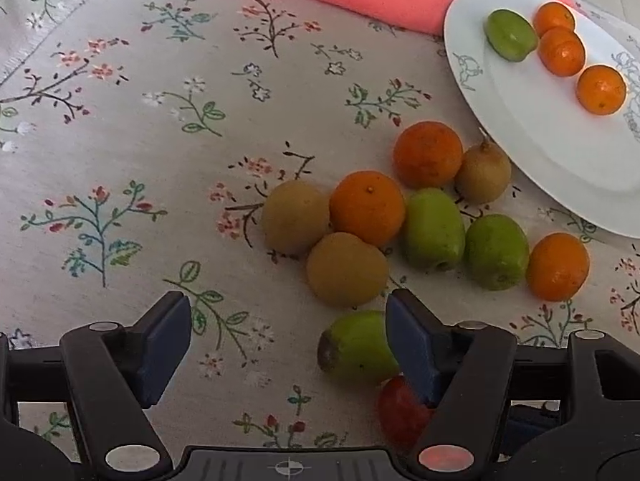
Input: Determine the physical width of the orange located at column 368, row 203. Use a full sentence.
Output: The physical width of the orange located at column 368, row 203 comes out to 3.1 cm.
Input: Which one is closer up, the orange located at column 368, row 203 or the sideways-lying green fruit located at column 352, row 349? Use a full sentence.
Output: In the comparison between the orange located at column 368, row 203 and the sideways-lying green fruit located at column 352, row 349, the closer to the camera is the sideways-lying green fruit.
